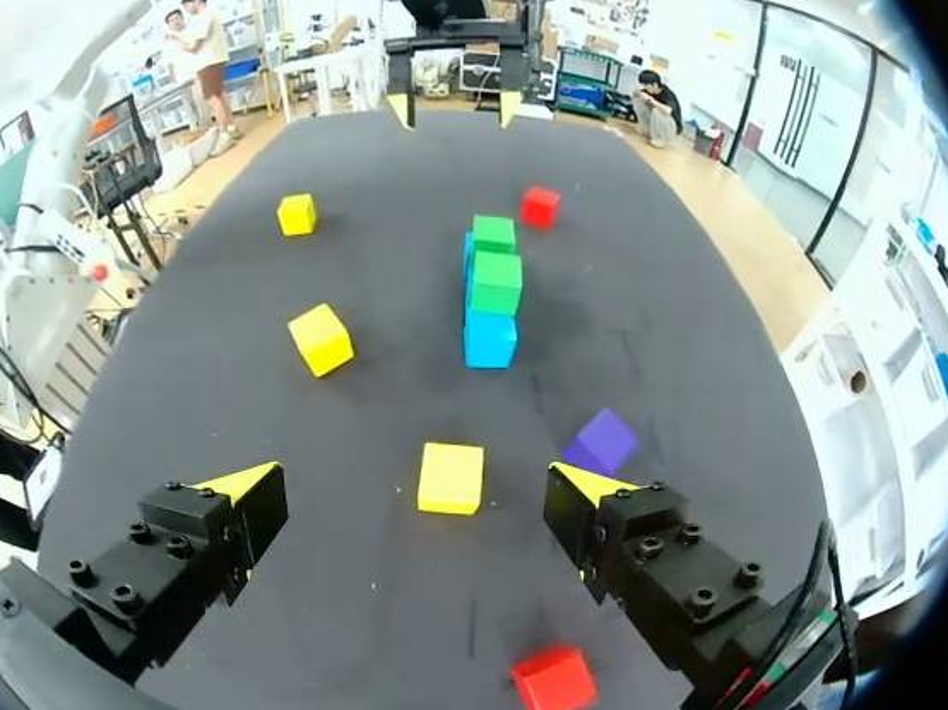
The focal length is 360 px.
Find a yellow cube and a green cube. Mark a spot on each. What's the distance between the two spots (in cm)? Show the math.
Yellow cube: pixel (320, 336), depth ≈ 22.2 cm
Green cube: pixel (495, 289), depth ≈ 21.4 cm
Offset across the image ≈ 11.2 cm
Depth offset = 22.2 - 21.4 = 0.8 cm
Total distance = √(offset across the image² + depth offset²) = √(11.2² + 0.8²) = 11.2 cm
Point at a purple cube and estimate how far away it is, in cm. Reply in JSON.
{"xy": [606, 443], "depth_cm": 17.6}
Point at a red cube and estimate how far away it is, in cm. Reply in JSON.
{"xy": [541, 201], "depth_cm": 33.2}
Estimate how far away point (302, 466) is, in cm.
20.0
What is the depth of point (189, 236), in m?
0.360
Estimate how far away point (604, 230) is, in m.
0.354
